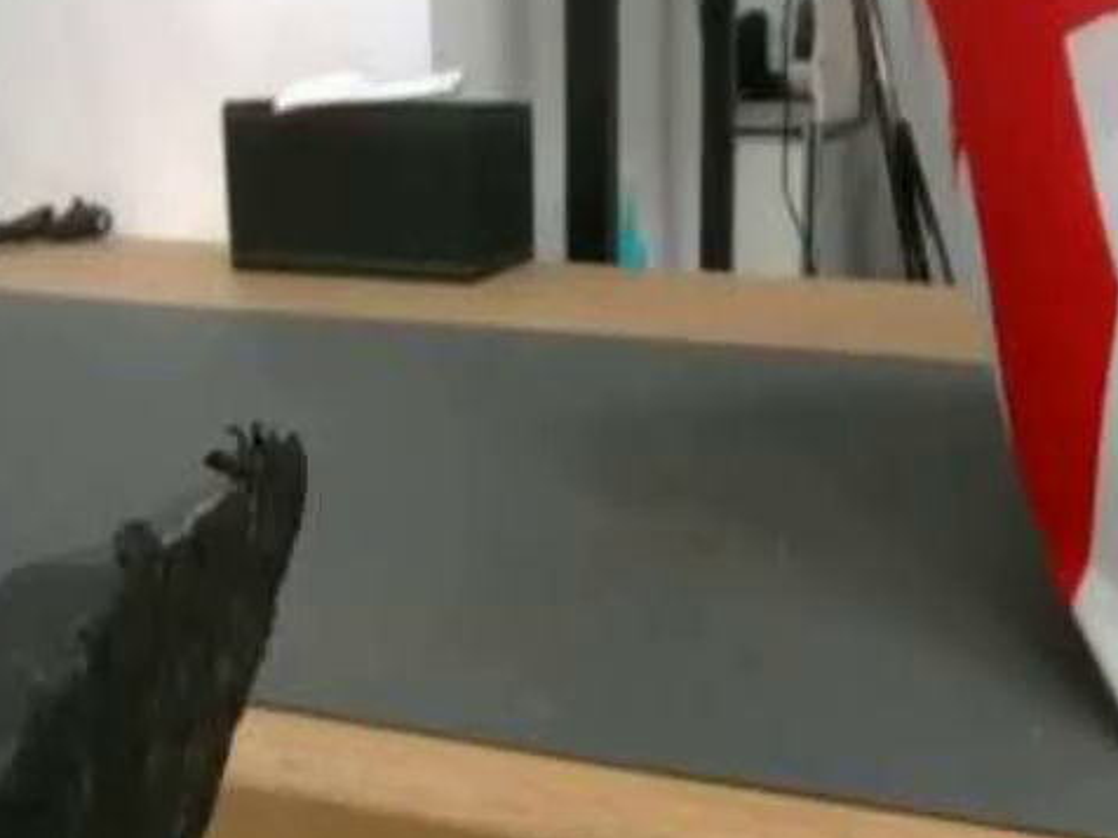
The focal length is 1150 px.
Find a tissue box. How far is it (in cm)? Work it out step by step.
Position in the image: (409, 188)
Opposite edges: (229, 188), (531, 188)
Apparent span = 531 - 229 = 302 px
True span ≈ 22.6 cm
Distance = focal length × true span / apparent span = 1150 × 22.6 / 302 = 86.1 cm
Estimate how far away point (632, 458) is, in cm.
47.2
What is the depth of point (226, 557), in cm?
10.8
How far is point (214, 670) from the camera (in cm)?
10.5
